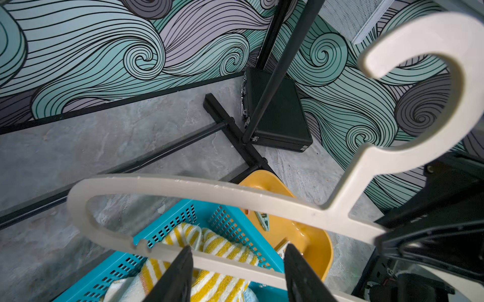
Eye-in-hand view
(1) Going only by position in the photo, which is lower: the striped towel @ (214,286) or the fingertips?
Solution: The striped towel @ (214,286).
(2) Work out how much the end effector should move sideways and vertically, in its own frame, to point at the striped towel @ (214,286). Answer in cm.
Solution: 3.2 centimeters left / 16.0 centimeters down.
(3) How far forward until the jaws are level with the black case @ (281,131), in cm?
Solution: 42.2 centimeters.
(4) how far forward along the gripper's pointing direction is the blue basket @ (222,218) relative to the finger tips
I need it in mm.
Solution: 184 millimeters.
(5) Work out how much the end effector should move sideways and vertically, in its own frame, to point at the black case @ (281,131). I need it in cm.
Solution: 12.8 centimeters right / 8.5 centimeters down.
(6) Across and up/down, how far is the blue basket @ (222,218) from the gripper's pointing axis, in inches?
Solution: 1.3 inches left / 6.7 inches down.
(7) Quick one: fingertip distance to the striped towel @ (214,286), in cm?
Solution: 17.5 centimeters.
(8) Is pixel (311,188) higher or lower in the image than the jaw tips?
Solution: Higher.
